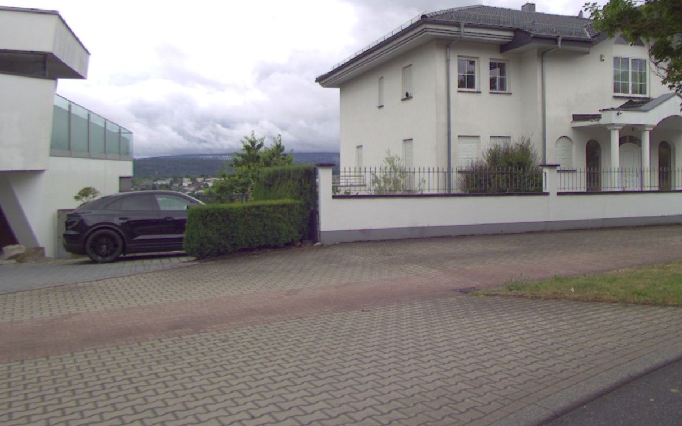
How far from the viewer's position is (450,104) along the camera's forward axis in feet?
66.0

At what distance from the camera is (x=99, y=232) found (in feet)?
42.2

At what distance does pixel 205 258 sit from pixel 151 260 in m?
2.24

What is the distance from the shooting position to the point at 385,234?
13880 mm

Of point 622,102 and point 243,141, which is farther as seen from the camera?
point 243,141

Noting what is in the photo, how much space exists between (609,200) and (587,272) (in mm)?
7059

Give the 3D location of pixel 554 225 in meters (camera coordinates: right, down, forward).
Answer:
(5.83, 0.32, 15.15)

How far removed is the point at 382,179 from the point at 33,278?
13597 mm

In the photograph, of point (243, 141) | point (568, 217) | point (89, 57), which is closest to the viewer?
point (568, 217)

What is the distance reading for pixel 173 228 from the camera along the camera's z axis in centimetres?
1343

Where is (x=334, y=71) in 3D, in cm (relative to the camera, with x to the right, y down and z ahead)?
(-33, -691, 2817)

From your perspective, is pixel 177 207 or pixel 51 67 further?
pixel 51 67

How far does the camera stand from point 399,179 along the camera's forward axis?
21.1 metres

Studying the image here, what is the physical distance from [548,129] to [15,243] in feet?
61.5

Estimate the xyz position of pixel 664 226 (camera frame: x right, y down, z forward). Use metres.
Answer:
(9.24, 0.37, 15.71)

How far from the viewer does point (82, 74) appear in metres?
23.3

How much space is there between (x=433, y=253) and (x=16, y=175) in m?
12.5

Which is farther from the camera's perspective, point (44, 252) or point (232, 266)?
point (44, 252)

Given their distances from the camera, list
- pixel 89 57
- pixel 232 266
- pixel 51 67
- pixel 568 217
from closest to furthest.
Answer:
pixel 232 266 → pixel 568 217 → pixel 51 67 → pixel 89 57

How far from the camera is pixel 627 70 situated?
22.0m

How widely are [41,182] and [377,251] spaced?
11866 millimetres

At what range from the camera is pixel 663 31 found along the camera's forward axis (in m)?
10.2

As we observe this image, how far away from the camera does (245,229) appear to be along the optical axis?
39.1 ft
